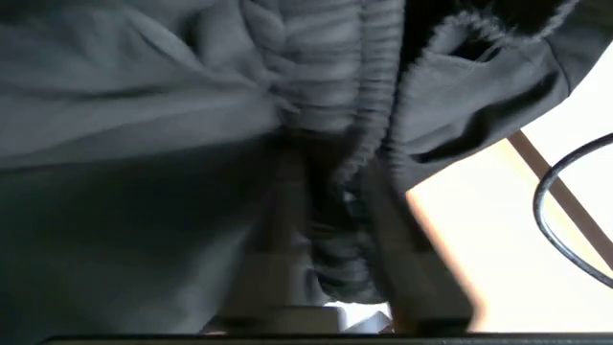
What's the camera's distance to point (565, 189)?

1.29 meters

I need the actual distance from point (565, 189) to point (515, 261), not the on-screen one.

0.37 meters

Given 0.5 meters, is point (603, 194) nearer the camera than that? Write 1 for yes and 0 for no.

0

